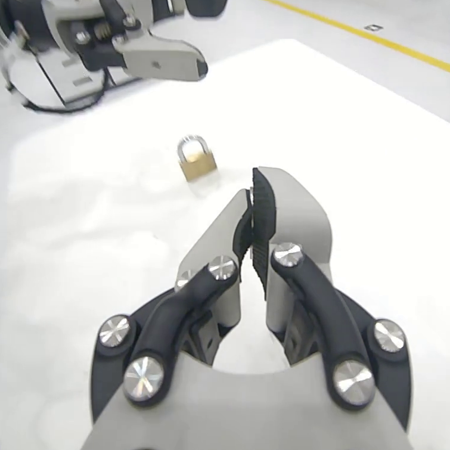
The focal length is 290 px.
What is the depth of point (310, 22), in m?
2.53
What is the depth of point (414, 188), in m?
0.32
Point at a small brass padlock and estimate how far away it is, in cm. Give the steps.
Location: (197, 163)
Edges: (179, 162), (210, 150)
Apparent span = sqrt((210 - 179)^2 + (162 - 150)^2) = 33 px
Real span: about 4.4 cm
Distance = focal length * real span / apparent span = 290 * 4.4 / 33 = 38.7 cm
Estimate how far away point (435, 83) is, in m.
1.62
